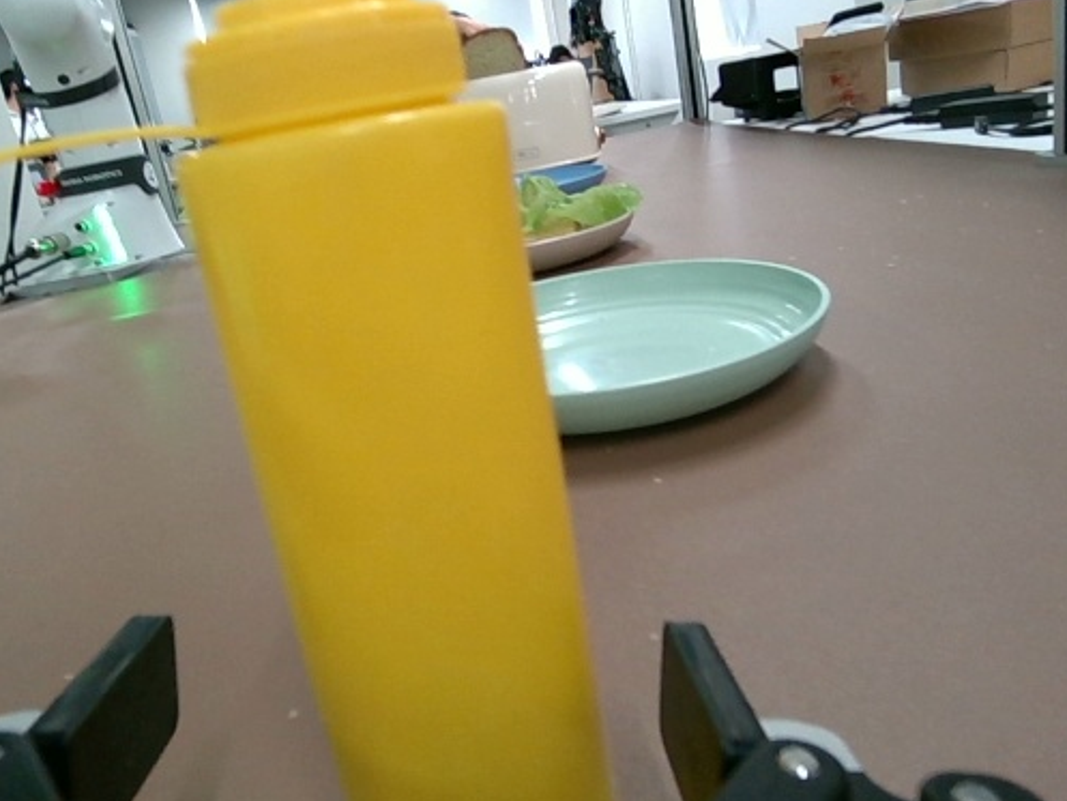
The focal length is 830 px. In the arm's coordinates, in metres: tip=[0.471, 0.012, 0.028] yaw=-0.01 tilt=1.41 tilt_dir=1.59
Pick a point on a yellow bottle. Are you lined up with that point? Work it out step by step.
Yellow bottle: at (391, 443)
Going straight down, the gripper lands at: (463, 779)
Error right in the picture ≈ 0.013 m (as if seen from straight overhead; perspective puts the point's pixel left of the landing spot)
Error up in the picture ≈ -0.051 m (as if seen from straight overhead; perspective puts the point's pixel above the landing spot)
Picture right, in the arm's axes = (cos(yaw), sin(yaw)) = (cos(-0.01), sin(-0.01)) = (1.000, -0.010)
Picture up, in the arm's axes = (-sin(yaw), cos(yaw)) = (0.010, 1.000)
Move = error right × picture right + error up × picture up = 0.013 × (1.000, -0.010) + (-0.051) × (0.010, 1.000) = (0.012, -0.051) m
Target = tip + move = (0.471, 0.012) + (0.012, -0.051) = (0.483, -0.039) m
Distance to move = √(0.012² + (-0.051)²) = 0.052 m
Lined up (within 0.02 m)? 0.052 ≥ 0.02, so no
